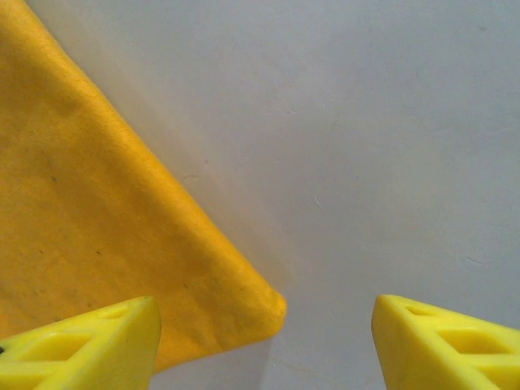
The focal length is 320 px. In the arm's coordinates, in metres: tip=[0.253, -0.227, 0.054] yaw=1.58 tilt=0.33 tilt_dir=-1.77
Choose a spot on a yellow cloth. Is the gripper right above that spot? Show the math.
Yellow cloth: pixel (101, 231)
Going straight down, the gripper lands at: (294, 251)
Gap right in the picture ≈ -0.086 m
Gap up in the picture ≈ 0.000 m
Picture right, in the arm's axes = (cos(yaw), sin(yaw)) = (cos(1.58), sin(1.58)) = (-0.009, 1.000)
Picture up, in the arm's axes = (-sin(yaw), cos(yaw)) = (-1.000, -0.009)
Move = gap right × picture right + gap up × picture up = -0.086 × (-0.009, 1.000) + 0.000 × (-1.000, -0.009) = (0.001, -0.086) m
Target = tip + move = (0.253, -0.227) + (0.001, -0.086) = (0.254, -0.313) m
Length of the move = √(0.001² + (-0.086)²) = 0.086 m
Lined up (within 0.02 m)? 0.086 ≥ 0.02, so no
